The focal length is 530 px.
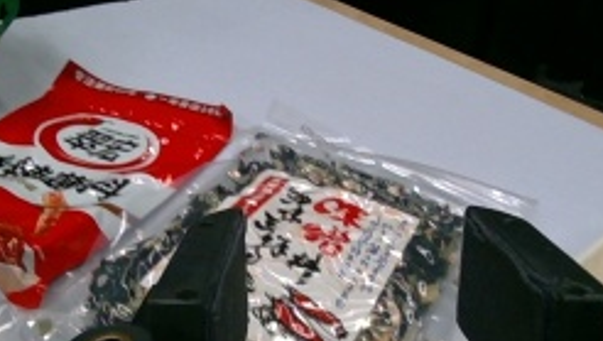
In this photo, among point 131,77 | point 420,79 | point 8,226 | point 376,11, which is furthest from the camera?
point 376,11

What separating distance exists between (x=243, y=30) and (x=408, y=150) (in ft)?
0.837

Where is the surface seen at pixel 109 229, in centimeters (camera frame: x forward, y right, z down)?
(28.1, -10.2, 3.1)

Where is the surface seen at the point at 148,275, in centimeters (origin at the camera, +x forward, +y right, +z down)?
(25.0, -7.2, 5.0)

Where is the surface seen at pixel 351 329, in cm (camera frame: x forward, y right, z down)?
(23.4, 2.3, 7.2)

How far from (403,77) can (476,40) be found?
4.259 ft

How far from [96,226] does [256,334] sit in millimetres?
109

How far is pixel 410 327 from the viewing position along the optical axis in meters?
0.239

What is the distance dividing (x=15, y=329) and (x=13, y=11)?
292 mm

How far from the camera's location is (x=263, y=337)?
0.227 metres

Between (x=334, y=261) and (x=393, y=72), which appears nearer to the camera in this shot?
(x=334, y=261)

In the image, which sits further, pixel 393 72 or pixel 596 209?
pixel 393 72

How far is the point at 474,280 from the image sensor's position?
0.302ft

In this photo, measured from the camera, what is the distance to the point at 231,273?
83mm

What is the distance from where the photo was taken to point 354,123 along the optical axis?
0.415 metres

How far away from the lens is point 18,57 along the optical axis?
0.472 meters

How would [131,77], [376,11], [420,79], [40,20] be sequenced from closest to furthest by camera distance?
[131,77] < [420,79] < [40,20] < [376,11]

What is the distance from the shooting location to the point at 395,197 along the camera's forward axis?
318 mm

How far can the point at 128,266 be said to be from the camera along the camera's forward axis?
0.827 feet

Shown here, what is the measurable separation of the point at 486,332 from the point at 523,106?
1.379ft

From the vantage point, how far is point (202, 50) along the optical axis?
1.692 feet

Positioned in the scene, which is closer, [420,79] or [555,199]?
[555,199]

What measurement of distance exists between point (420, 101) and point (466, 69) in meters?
0.095
